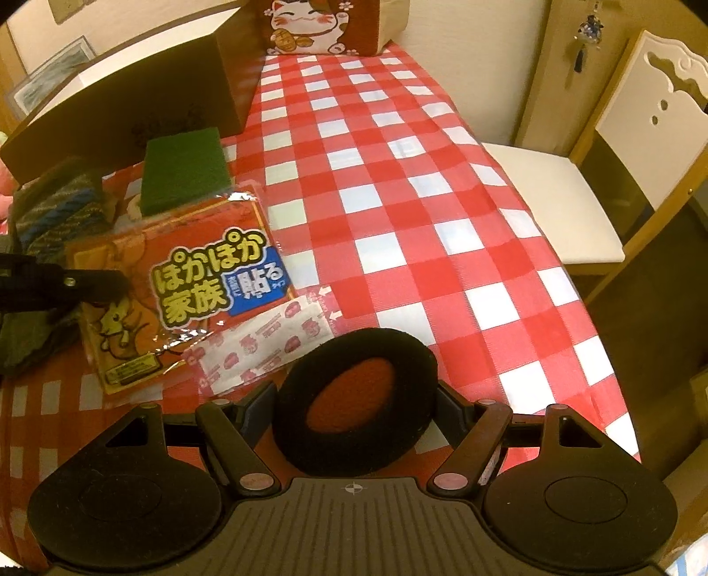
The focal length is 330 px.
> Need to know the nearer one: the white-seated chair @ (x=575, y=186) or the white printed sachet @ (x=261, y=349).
the white printed sachet
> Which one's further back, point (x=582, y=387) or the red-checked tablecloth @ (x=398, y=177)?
the red-checked tablecloth @ (x=398, y=177)
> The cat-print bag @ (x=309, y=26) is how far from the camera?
35 cm
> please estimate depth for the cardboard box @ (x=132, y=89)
21 cm
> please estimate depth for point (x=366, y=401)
13 cm
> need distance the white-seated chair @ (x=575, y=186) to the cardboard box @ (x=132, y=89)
96 cm
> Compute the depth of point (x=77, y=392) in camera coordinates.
17 cm
